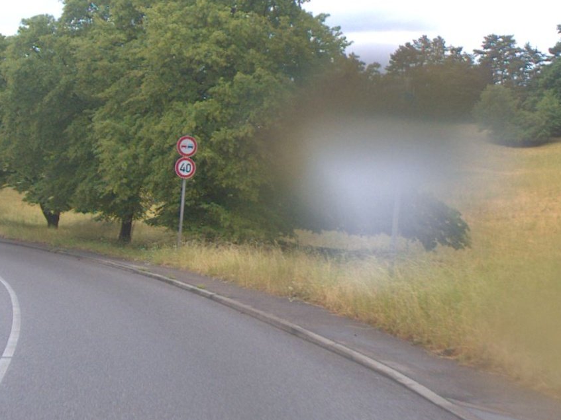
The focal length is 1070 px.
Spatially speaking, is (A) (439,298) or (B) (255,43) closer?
(A) (439,298)

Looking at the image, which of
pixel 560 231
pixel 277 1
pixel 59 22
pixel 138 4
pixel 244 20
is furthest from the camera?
pixel 560 231

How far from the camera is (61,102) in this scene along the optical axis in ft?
147

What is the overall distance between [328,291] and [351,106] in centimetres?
2083

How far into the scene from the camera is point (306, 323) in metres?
15.5

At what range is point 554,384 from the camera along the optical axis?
34.3 feet

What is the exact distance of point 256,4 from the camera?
39117 mm

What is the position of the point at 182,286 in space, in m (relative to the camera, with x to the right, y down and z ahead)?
(-2.18, 1.63, 23.80)

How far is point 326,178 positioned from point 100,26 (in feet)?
37.5

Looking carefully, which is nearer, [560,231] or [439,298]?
[439,298]

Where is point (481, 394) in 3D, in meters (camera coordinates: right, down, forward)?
(1.86, 1.63, 9.93)

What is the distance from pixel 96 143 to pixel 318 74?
1110 cm

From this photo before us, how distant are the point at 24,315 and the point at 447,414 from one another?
10.5 meters

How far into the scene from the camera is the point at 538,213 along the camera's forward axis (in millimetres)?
63514

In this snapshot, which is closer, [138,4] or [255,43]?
[255,43]

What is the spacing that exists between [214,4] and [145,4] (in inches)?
174

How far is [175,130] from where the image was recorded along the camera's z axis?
35.0 metres

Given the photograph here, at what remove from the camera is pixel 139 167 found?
36.3 meters

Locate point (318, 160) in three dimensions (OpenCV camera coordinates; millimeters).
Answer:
(1306, -1608, 36228)

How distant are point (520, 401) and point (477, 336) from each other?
2.92 m

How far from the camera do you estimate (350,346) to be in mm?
12757

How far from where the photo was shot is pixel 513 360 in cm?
1162

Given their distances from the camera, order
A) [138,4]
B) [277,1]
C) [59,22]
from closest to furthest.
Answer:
[277,1]
[138,4]
[59,22]
